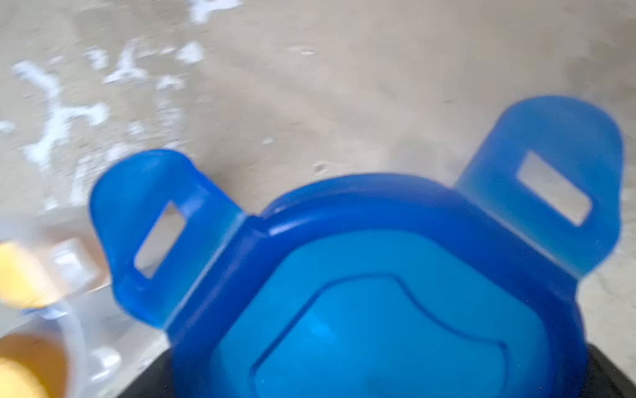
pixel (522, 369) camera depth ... 3.4 inches.
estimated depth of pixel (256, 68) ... 10.8 inches.
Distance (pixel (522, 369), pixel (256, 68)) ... 9.2 inches.
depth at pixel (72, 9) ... 11.5 inches.
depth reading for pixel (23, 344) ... 7.3 inches.
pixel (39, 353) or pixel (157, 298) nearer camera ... Pixel (157, 298).
